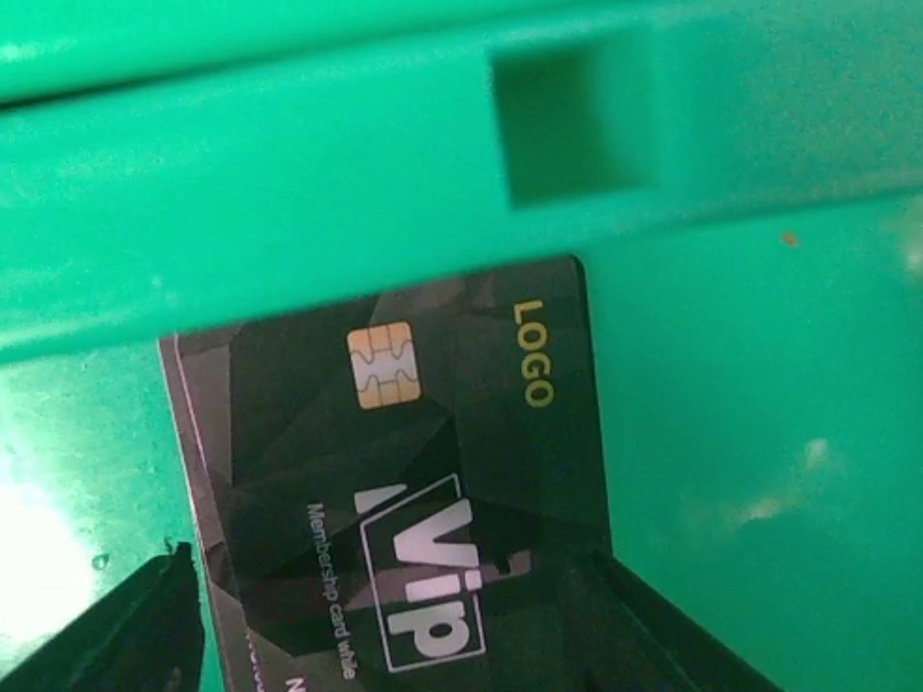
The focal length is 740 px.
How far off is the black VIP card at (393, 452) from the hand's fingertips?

Roughly 0.8 in.

